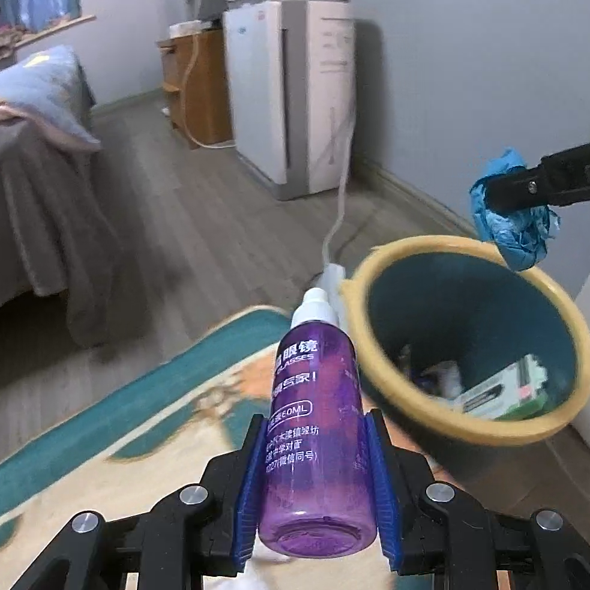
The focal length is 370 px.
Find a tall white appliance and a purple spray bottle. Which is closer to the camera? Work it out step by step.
Tall white appliance: at (295, 93), depth ≈ 77.3 cm
Purple spray bottle: at (316, 436), depth ≈ 9.8 cm
Depths: 9.8 < 77.3
Closer to the camera: purple spray bottle
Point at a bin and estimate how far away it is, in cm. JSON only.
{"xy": [469, 352], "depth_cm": 49.9}
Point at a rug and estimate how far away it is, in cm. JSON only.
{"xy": [91, 436], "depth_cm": 25.9}
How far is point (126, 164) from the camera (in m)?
1.263
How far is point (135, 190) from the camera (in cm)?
107.9
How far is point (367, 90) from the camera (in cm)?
86.5
